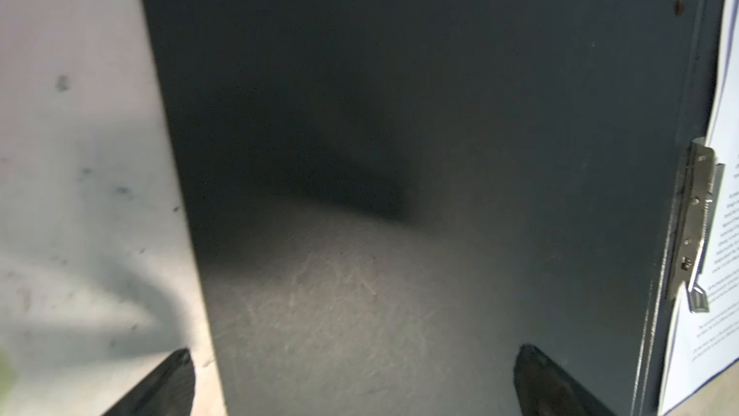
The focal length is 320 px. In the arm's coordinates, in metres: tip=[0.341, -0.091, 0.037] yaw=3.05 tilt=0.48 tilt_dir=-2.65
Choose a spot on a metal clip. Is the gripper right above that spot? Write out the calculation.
Metal clip: pixel (695, 217)
Going straight down, the gripper lands at: (326, 316)
Gap right in the picture ~ 0.232 m
Gap up in the picture ~ 0.003 m
Picture right, in the arm's axes = (cos(yaw), sin(yaw)) = (cos(3.05), sin(3.05)) = (-0.996, 0.091)
Picture up, in the arm's axes = (-sin(yaw), cos(yaw)) = (-0.091, -0.996)
Move = gap right * picture right + gap up * picture up = 0.232 * (-0.996, 0.091) + 0.003 * (-0.091, -0.996) = (-0.231, 0.018) m
Target = tip + move = (0.341, -0.091) + (-0.231, 0.018) = (0.110, -0.073) m
Distance to move = sqrt((-0.231)**2 + 0.018**2) = 0.232 m
Lined up (within 0.02 m)? 0.232 >= 0.02, so no
